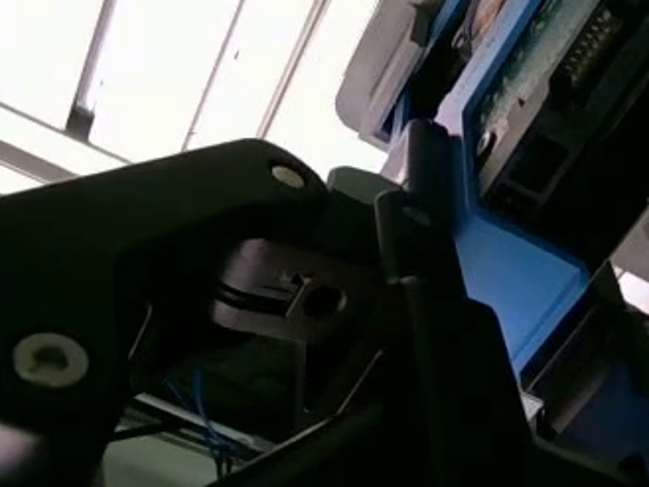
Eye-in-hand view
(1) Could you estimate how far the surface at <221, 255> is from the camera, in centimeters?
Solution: About 10.3 cm.
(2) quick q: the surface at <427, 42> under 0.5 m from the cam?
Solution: Yes.
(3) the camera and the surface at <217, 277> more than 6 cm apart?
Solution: Yes.
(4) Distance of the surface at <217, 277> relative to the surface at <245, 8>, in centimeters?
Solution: Approximately 17.5 cm.
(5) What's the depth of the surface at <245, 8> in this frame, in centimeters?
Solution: The camera is 26.0 cm from the surface at <245, 8>.
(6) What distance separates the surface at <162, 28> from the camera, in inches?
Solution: Maybe 10.6 in.
